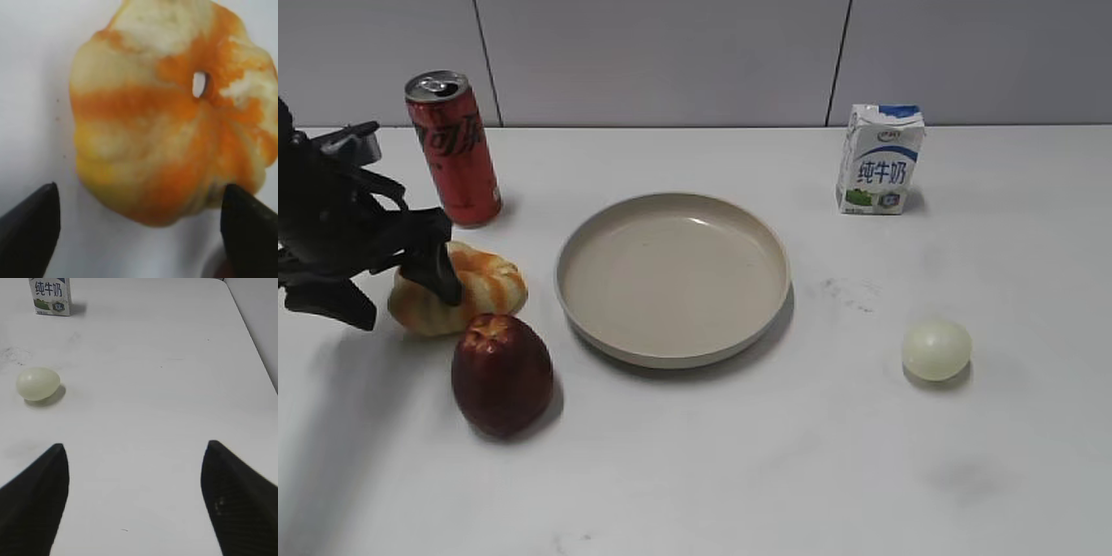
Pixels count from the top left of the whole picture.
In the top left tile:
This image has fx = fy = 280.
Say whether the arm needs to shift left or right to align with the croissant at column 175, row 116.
Right, no doubt.
